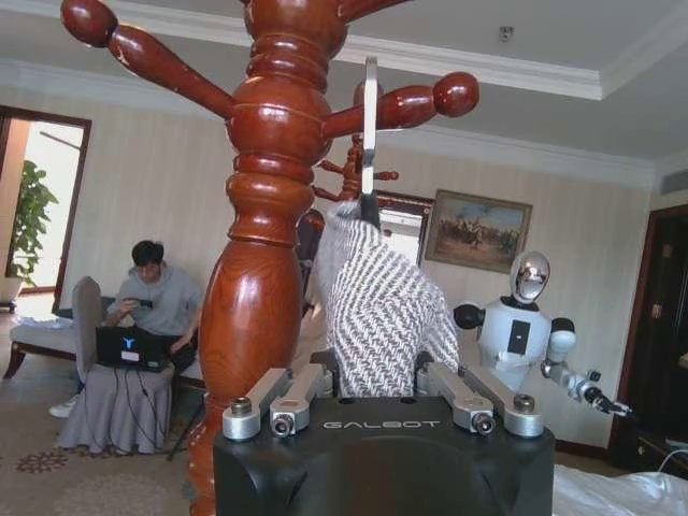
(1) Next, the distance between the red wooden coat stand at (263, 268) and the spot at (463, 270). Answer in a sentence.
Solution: The distance of the red wooden coat stand at (263, 268) from the spot at (463, 270) is about 3.44 meters.
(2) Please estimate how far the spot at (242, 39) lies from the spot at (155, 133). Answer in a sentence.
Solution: The distance separating the spot at (242, 39) and the spot at (155, 133) is roughly 1.53 meters.
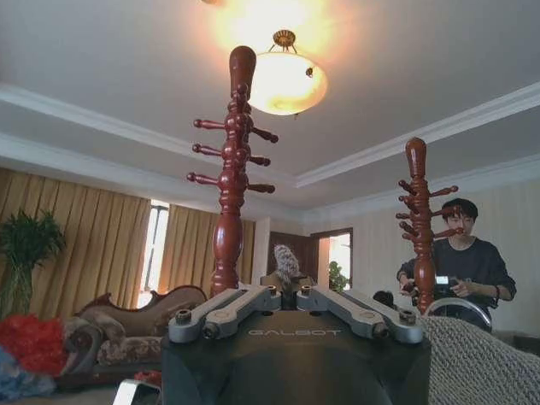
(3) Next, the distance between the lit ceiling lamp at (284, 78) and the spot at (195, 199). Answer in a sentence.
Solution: The distance of the lit ceiling lamp at (284, 78) from the spot at (195, 199) is about 3.25 meters.
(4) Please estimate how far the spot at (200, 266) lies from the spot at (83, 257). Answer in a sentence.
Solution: The distance separating the spot at (200, 266) and the spot at (83, 257) is roughly 1.66 meters.
